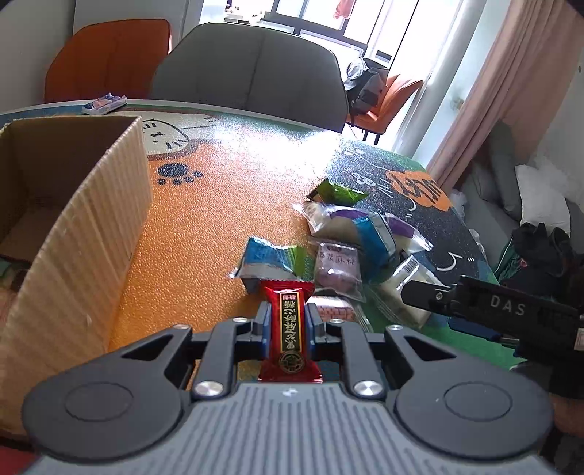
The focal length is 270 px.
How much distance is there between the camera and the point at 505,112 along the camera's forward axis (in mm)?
1330

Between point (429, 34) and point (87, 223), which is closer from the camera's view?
point (87, 223)

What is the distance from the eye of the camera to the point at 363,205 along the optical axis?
337 millimetres

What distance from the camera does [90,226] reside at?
0.341 feet

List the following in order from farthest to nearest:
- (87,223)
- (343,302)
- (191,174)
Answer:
(191,174), (343,302), (87,223)

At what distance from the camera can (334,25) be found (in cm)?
223.7

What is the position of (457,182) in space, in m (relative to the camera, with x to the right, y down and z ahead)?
(1.266, -0.467, 1.715)

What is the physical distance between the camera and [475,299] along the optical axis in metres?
0.12

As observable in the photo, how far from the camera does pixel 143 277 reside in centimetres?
18.8

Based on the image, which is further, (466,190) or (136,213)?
(466,190)

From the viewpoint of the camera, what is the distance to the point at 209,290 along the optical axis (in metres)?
0.20

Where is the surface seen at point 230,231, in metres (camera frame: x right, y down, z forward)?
(-0.053, -0.012, 0.245)

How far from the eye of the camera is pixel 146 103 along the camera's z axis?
39.8 centimetres

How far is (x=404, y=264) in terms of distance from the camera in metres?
0.24

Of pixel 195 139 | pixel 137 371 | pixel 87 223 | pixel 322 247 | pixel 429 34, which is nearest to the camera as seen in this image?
pixel 137 371

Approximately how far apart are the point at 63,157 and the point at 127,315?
141mm

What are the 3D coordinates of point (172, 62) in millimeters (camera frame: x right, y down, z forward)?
(-266, -414, 476)

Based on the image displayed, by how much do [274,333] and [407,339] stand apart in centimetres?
6.1

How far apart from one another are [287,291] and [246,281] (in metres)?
0.07

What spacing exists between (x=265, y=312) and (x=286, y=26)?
3185mm

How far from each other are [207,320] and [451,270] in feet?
0.96

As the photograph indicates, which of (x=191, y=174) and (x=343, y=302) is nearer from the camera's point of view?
(x=343, y=302)

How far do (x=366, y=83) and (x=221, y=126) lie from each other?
1.58m
